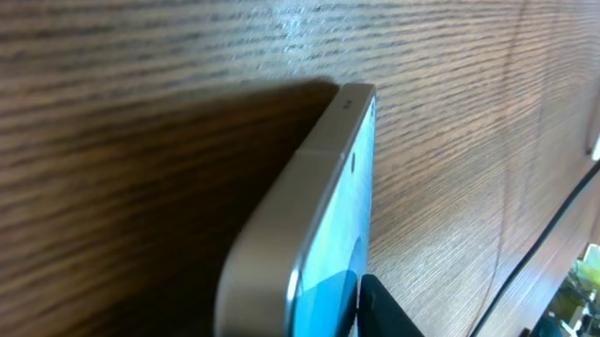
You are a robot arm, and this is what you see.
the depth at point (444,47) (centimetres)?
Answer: 11.9cm
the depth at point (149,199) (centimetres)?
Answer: 6.9cm
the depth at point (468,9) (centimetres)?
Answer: 12.1cm
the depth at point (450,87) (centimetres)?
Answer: 12.9cm
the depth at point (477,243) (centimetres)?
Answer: 20.8cm
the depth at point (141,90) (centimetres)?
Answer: 6.2cm
